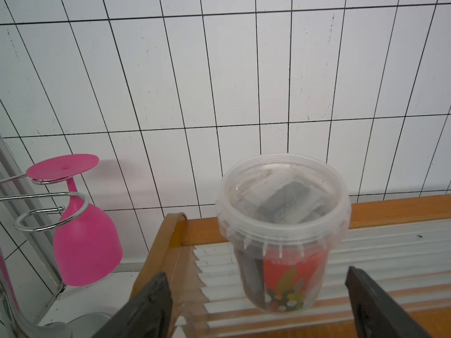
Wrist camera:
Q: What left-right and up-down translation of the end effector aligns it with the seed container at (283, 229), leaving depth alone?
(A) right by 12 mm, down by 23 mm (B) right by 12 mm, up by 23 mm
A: B
